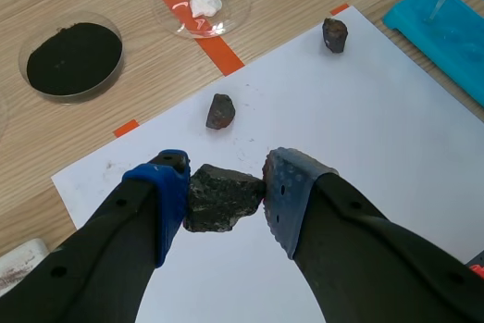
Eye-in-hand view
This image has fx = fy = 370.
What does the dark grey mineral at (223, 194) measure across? About 2.7 centimetres.
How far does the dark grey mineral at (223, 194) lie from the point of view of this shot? About 14.0 centimetres.
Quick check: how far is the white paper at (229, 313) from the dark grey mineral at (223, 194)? About 12.8 centimetres.
